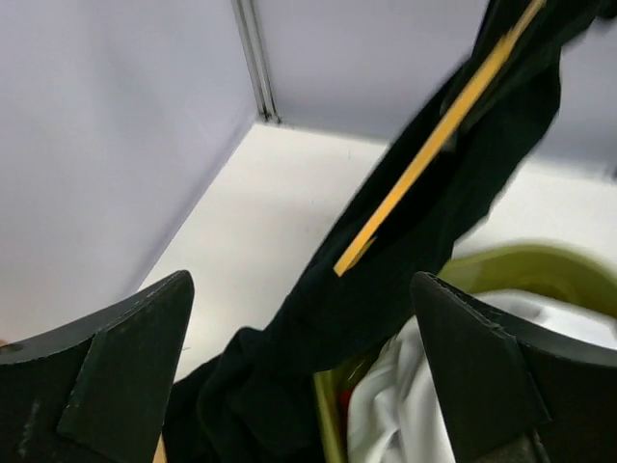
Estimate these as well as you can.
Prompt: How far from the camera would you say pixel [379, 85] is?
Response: 68.0 cm.

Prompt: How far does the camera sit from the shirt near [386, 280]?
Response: 23.2 cm.

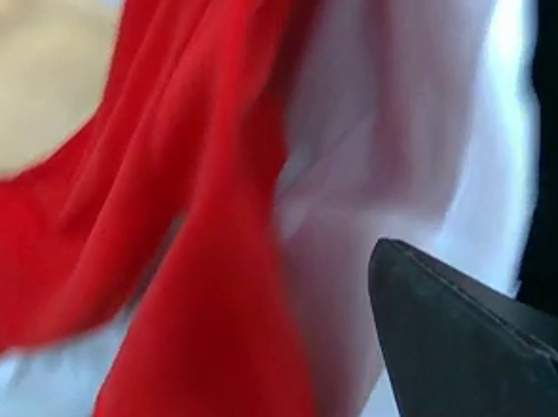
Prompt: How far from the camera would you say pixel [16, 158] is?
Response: 63.6 cm.

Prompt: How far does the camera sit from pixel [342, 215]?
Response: 28.7 cm.

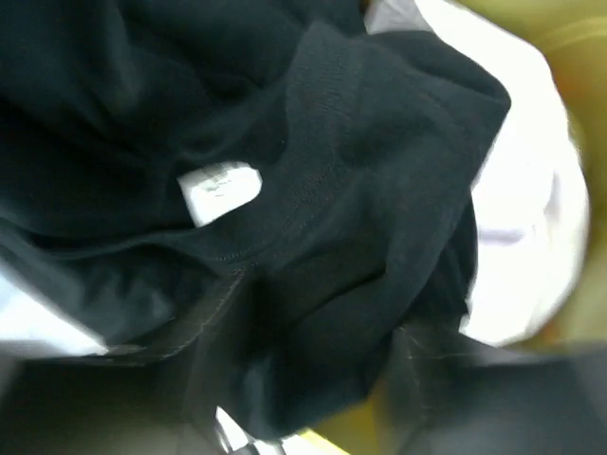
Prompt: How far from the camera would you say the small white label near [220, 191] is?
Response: 18.3 cm.

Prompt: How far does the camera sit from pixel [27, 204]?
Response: 16.1 cm.

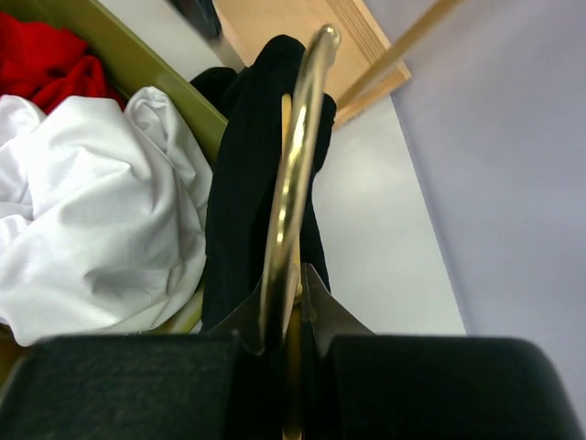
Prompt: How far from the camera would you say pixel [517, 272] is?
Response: 49.3 cm.

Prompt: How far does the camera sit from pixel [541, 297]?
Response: 47.0 cm.

